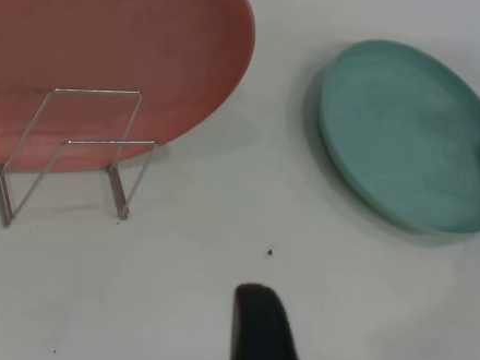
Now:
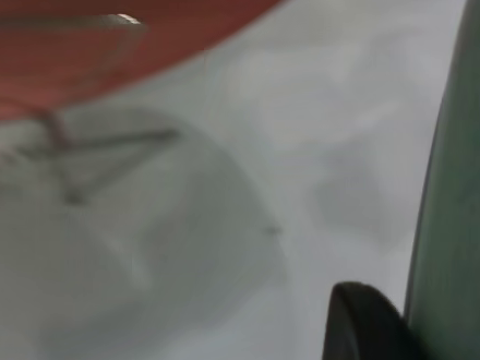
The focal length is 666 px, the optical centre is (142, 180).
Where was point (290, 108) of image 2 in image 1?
[230, 236]
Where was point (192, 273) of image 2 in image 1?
[166, 319]
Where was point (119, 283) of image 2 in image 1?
[123, 318]
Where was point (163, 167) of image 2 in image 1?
[150, 261]
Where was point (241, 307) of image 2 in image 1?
[197, 341]
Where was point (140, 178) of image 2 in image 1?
[137, 265]
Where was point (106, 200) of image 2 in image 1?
[117, 274]
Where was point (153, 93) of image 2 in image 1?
[146, 223]
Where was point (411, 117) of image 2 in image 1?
[313, 246]
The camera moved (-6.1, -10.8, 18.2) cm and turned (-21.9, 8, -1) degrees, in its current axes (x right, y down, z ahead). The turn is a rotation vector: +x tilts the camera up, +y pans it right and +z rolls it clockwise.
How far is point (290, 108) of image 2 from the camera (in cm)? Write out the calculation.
Same point in image 1: (230, 236)
Lens distortion: small
With the camera's turn undone = (230, 236) rotated by (21.9, -8, 1) degrees = (138, -24)
Disparity in x = 138 − 290 = -152 px
Pixels from centre = 138 − 142 = -4 px
Depth = (focal length × move right − pixels from centre × move ahead) ÷ disparity = (666 × (-6.1) − (-4) × 18.2) ÷ (-152) = (-4062.6 − (-72.8)) ÷ (-152) = -3989.8 ÷ (-152) = 26.2 cm
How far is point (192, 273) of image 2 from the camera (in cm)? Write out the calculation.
Same point in image 1: (166, 319)
Lens distortion: small
With the camera's turn undone = (166, 319) rotated by (21.9, -8, 1) degrees = (72, 60)
Disparity in y = 60 − 273 = -213 px
Pixels from centre = 60 − 180 = -120 px
Depth = (focal length × move down − pixels from centre × move ahead) ÷ disparity = (666 × (-10.8) − (-120) × 18.2) ÷ (-213) = (-7192.8 − (-2184)) ÷ (-213) = -5008.8 ÷ (-213) = 23.5 cm
